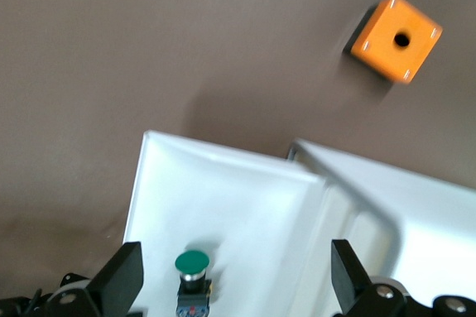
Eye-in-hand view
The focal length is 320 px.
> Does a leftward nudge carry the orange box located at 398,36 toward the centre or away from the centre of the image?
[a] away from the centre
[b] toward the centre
b
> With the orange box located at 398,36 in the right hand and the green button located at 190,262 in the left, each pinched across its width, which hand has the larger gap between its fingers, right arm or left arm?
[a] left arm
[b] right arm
b
